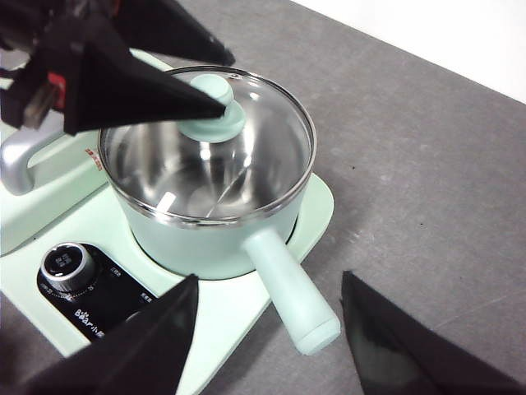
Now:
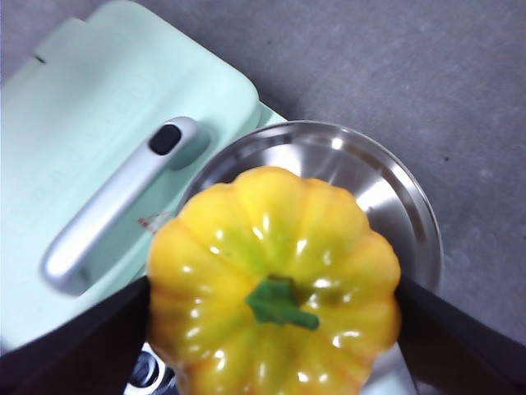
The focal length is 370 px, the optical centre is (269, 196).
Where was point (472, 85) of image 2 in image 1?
[371, 123]
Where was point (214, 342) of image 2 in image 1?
out of view
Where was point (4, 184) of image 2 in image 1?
out of view
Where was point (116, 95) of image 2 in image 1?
hidden
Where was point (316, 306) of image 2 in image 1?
out of view
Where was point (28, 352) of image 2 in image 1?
on the gripper
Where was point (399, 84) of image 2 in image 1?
[316, 120]
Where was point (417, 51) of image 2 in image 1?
[329, 102]
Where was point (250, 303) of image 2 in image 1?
out of view
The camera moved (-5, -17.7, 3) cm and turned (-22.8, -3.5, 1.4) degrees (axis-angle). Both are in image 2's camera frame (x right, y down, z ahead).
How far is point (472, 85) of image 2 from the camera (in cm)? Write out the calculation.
Match in image 1: (371, 123)
Lens distortion: small
Without the rotation = (371, 123) rotated by (22.8, 3.5, -1.4) degrees = (414, -61)
Parallax in y = -61 - 85 = -146 px
Pixels from centre = -61 - 196 = -257 px
Depth = (focal length * move down - pixels from centre * move ahead) / parallax = (370 * (-17.7) - (-257) * 3) / (-146) = (-6549 - (-771)) / (-146) = -5778 / (-146) = 39.6 cm
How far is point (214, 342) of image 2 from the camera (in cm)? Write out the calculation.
Match in image 1: out of view, so can't triangulate
Depth ~ 8.8 cm
